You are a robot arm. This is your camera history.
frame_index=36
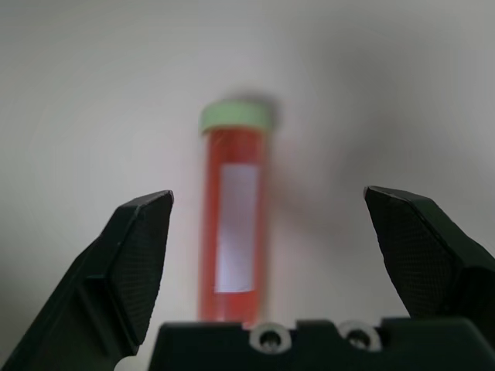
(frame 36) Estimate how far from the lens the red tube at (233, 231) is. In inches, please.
5.7 inches

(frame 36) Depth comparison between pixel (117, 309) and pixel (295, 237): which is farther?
pixel (295, 237)

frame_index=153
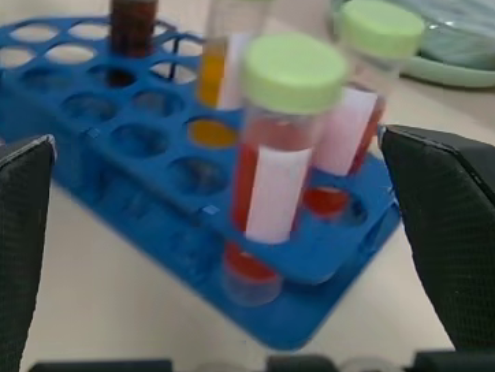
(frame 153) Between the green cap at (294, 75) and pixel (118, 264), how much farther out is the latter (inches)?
2.9 inches

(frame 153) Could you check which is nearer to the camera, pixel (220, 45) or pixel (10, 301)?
pixel (10, 301)

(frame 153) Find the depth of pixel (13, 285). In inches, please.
3.0 inches

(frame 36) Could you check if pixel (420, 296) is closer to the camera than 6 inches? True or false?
true

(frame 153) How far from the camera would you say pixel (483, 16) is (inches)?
19.7 inches

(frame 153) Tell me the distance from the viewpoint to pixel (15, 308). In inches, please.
3.0 inches

